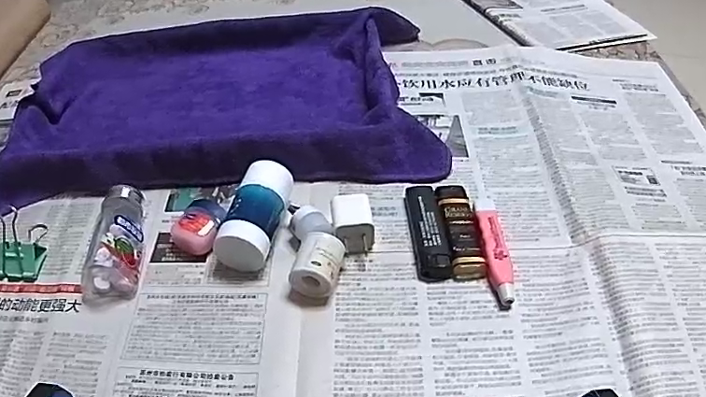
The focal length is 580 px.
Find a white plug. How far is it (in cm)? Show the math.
Position in the image: (353, 222)
Edge pixels: (352, 193), (352, 253)
Size in pixels = 253 − 193 = 60 px
Physical size ≈ 4.0 cm
Distance = focal length × physical size ÷ size in pixels = 580 × 4.0 ÷ 60 = 38.7 cm
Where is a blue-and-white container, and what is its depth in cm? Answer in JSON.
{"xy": [253, 213], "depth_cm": 37.1}
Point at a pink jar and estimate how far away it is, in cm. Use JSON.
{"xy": [194, 232], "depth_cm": 38.2}
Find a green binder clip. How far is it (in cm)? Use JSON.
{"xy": [21, 250], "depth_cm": 40.2}
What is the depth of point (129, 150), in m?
0.423
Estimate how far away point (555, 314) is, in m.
0.339
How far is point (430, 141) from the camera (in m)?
0.436
